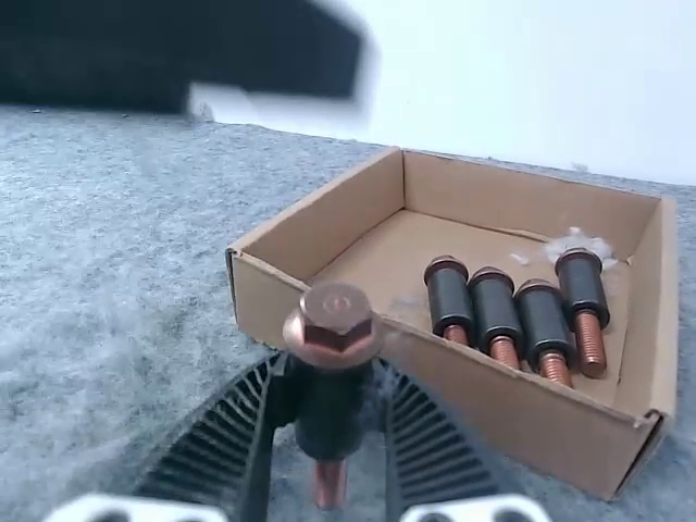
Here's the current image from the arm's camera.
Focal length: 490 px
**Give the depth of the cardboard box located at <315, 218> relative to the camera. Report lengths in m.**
0.243

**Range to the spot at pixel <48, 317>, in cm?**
22.2

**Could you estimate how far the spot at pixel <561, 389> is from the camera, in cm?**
14.2

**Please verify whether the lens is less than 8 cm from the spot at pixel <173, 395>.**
no

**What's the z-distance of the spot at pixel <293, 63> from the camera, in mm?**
412

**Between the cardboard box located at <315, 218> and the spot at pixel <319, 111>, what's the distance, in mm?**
211

